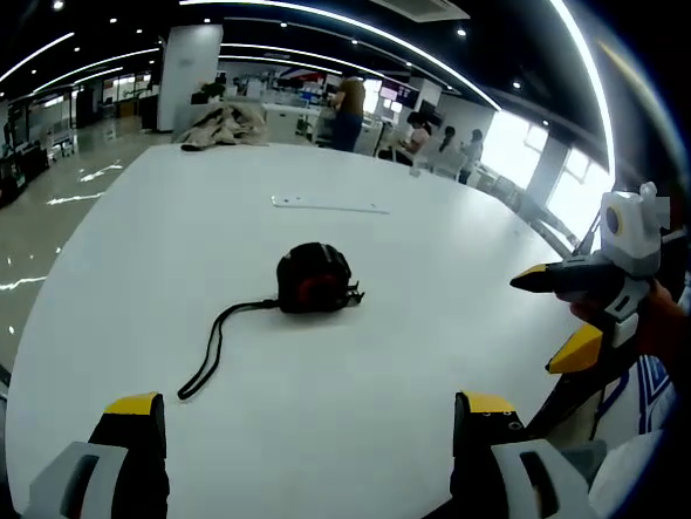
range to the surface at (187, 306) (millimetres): 258
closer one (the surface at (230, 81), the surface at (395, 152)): surface at (395, 152)
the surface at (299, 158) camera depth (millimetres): 843
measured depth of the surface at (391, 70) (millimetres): 5498
